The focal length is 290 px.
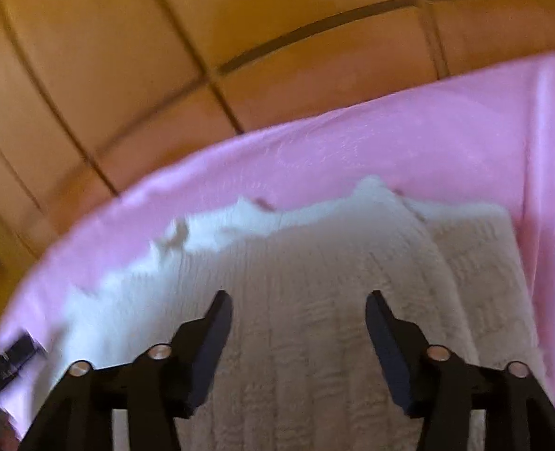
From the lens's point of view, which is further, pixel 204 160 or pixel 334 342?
pixel 204 160

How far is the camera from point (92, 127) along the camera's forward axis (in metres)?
0.50

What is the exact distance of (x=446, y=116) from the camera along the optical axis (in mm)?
287

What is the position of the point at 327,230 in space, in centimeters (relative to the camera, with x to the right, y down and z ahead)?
(3.9, 0.4, 22.2)

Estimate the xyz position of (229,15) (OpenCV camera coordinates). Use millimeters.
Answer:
(-78, -316, 352)

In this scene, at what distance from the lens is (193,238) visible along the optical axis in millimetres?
298

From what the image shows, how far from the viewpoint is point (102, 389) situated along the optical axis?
0.06 m

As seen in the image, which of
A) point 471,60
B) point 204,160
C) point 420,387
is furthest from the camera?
point 204,160

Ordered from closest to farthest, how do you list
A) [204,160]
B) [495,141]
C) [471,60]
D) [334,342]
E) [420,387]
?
[420,387]
[334,342]
[495,141]
[471,60]
[204,160]

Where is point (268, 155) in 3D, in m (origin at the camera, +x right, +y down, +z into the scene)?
(-0.014, -0.103, 0.418)

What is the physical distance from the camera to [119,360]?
230 mm

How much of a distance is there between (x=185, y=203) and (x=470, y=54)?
0.52 meters

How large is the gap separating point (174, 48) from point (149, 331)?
0.42 meters

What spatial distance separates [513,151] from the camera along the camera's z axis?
0.20m

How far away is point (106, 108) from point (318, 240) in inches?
19.96

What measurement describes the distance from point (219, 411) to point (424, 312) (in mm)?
135

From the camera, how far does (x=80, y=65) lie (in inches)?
15.68

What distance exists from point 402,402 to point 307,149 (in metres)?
0.34

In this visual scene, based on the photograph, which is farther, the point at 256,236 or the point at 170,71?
the point at 170,71

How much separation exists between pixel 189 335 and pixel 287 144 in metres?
0.37

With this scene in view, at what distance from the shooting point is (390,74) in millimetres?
386

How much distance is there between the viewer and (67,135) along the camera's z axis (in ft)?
1.66
